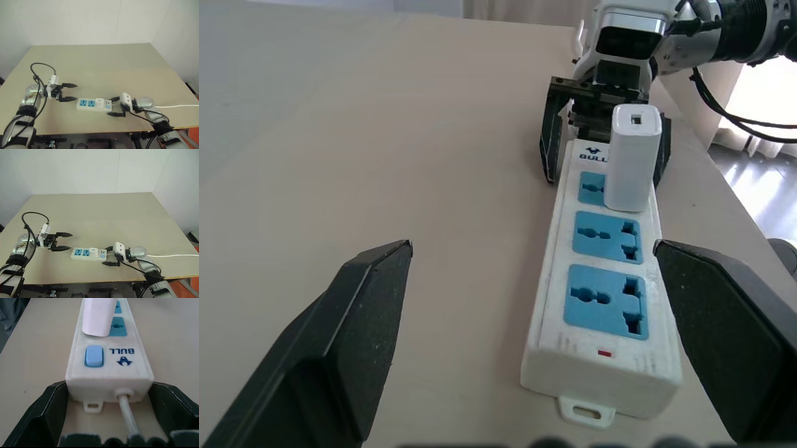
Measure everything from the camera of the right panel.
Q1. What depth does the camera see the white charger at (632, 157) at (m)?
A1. 0.180

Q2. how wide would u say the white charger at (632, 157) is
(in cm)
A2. 2.3

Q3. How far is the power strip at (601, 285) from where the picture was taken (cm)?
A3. 16.0

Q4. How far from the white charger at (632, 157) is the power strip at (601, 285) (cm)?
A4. 6.6

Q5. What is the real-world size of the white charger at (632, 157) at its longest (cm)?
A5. 5.5

